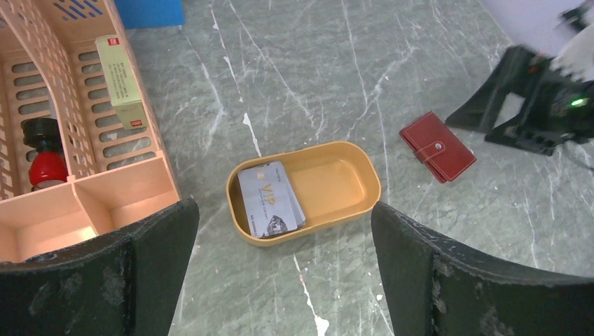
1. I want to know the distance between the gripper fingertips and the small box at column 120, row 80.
12.8 inches
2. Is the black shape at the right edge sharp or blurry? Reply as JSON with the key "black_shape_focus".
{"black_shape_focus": "blurry"}
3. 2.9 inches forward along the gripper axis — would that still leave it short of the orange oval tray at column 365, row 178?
Yes
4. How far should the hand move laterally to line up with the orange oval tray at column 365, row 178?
Right by 3.9 inches
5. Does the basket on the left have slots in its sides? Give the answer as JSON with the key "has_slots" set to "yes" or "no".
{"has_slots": "yes"}
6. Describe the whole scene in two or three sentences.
A grey marbled surface holds a shallow orange-tan tray with a silvery packet in it, and a dark red flat item lies to the right. On the left is a peach-coloured slotted basket with compartments, holding a pale box and a red and black object. Dark gripper fingers reach in from the bottom edge, and a blurry black shape shows at the right.
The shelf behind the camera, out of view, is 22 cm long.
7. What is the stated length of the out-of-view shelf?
22 cm
